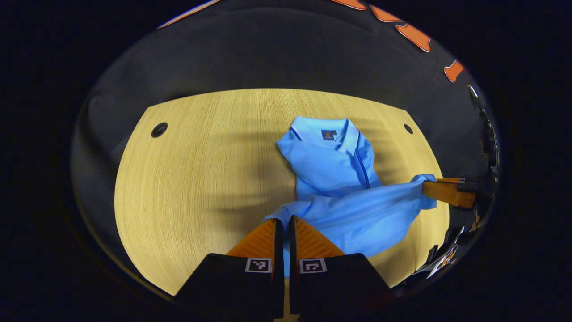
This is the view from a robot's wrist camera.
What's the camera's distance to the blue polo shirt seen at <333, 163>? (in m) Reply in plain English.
The depth of the blue polo shirt seen at <333, 163> is 0.275 m.
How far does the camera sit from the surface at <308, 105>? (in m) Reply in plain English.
The surface at <308, 105> sits 0.377 m from the camera.
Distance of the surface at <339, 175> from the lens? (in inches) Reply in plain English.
From the viewpoint of this photo, the surface at <339, 175> is 10.3 in away.
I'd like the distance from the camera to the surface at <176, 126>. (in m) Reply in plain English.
In this image, the depth of the surface at <176, 126> is roughly 0.294 m.
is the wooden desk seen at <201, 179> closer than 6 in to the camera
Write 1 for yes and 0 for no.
0
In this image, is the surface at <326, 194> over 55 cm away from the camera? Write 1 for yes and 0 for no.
0
